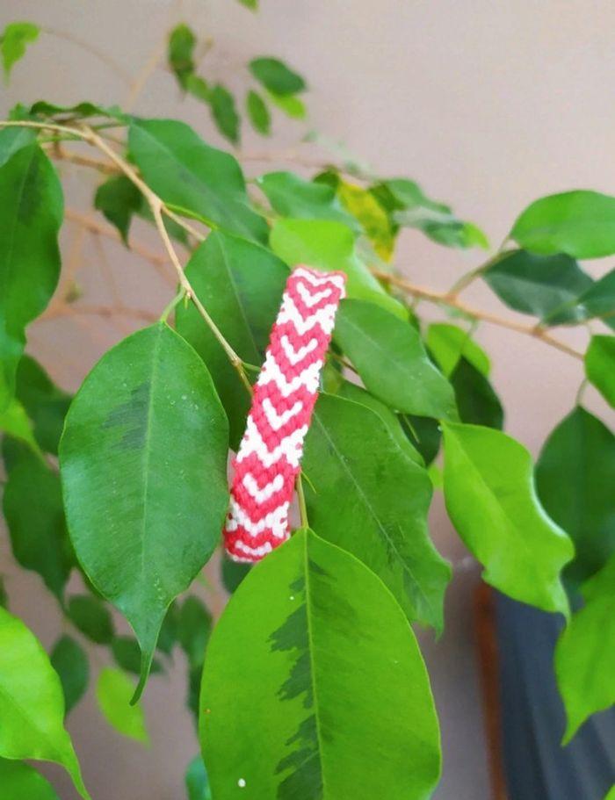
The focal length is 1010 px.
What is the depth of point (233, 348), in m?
0.258
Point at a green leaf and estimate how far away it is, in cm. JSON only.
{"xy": [144, 476], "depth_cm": 21.6}
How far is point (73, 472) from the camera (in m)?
0.214
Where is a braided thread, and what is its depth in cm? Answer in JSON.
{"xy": [282, 414], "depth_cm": 22.7}
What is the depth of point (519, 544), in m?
0.276
